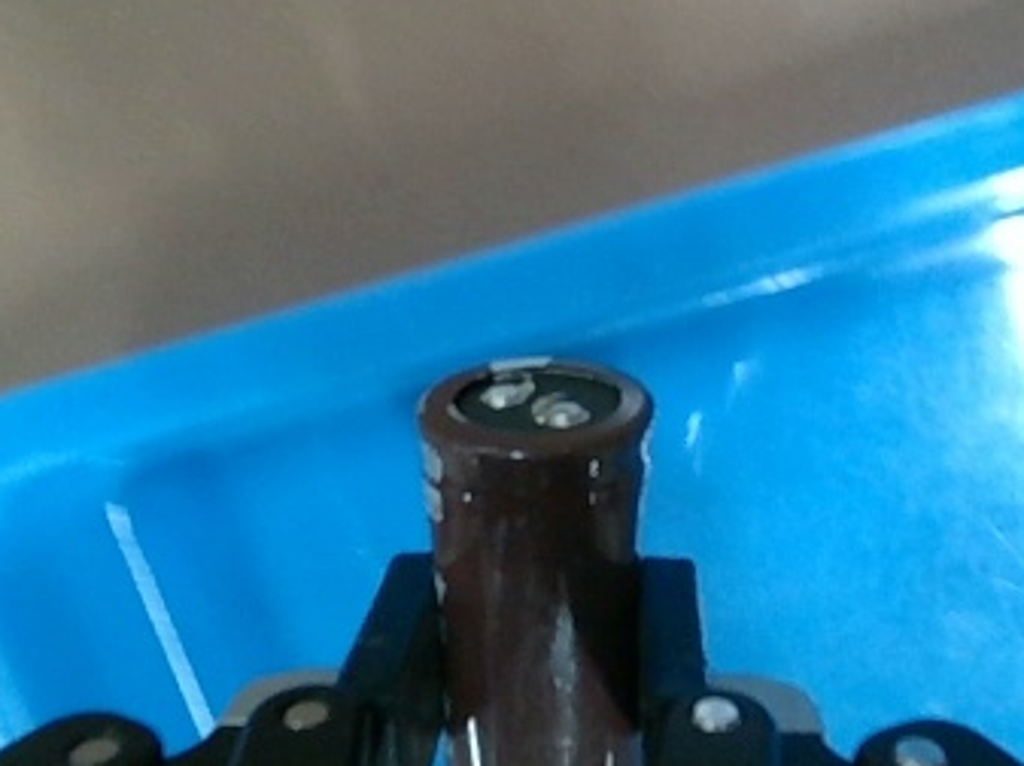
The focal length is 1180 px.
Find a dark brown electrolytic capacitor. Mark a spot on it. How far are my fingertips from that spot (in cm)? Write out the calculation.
Where the fingertips would meet: at (540, 668), depth: about 16.4 cm
Dark brown electrolytic capacitor: at (536, 633), depth: about 14.1 cm
Ahead = object depth - fingertip depth = 14.1 - 16.4 = -2.3 cm
Right of the fingertips: about 0.1 cm
Down from the fingertips: about -1.3 cm
Distance = sqrt(ahead^2 + right^2 + down^2) = sqrt((-2.3)^2 + 0.1^2 + (-1.3)^2) = 2.6 cm
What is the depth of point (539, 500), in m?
0.14
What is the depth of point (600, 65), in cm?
19.8
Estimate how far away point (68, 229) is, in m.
0.22
